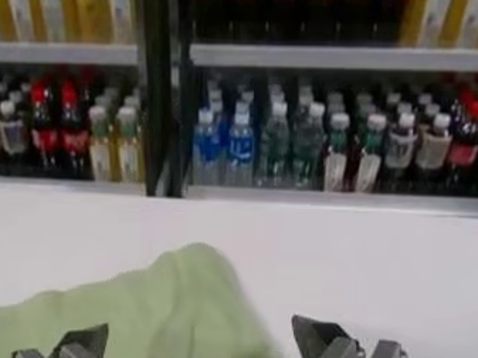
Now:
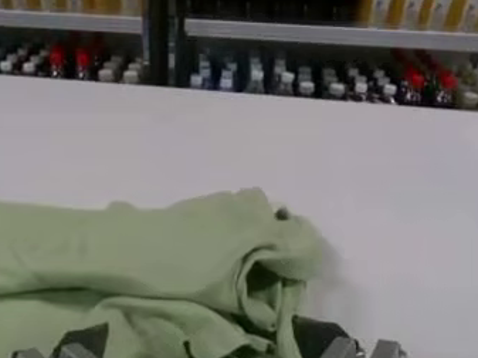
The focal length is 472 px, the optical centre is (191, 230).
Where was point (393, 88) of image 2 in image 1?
[446, 119]
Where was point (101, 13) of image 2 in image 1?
[90, 42]
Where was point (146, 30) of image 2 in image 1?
[144, 63]
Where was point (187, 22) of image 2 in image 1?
[193, 48]
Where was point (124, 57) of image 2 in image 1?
[119, 89]
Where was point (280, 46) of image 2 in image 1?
[305, 71]
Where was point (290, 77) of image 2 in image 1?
[319, 109]
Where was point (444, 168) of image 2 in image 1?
out of view
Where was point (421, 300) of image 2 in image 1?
out of view
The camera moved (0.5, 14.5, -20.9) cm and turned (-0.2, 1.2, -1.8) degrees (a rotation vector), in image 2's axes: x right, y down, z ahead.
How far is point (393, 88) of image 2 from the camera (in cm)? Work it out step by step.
In image 1: (446, 119)
Lens distortion: small
Corrected for the turn = (446, 119) rotated by (0.2, -1.2, 1.8) degrees = (437, 126)
Disparity in x = 437 - 393 = 44 px
Pixels from centre = 437 - 191 = 246 px
Depth = (focal length * move right - pixels from centre * move ahead) / disparity = (472 * 0.5 - 246 * (-20.9)) / 44 = (236 - (-5141.4)) / 44 = 5377.4 / 44 = 122.2 cm
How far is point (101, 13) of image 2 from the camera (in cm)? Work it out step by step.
In image 1: (90, 42)
Lens distortion: small
Corrected for the turn = (90, 42) rotated by (0.2, -1.2, 1.8) degrees = (85, 36)
Disparity in y = 36 - 13 = 23 px
Pixels from centre = 36 - 230 = -194 px
Depth = (focal length * move down - pixels from centre * move ahead) / disparity = (472 * 14.5 - (-194) * (-20.9)) / 23 = (6844 - 4054.6) / 23 = 2789.4 / 23 = 121.3 cm
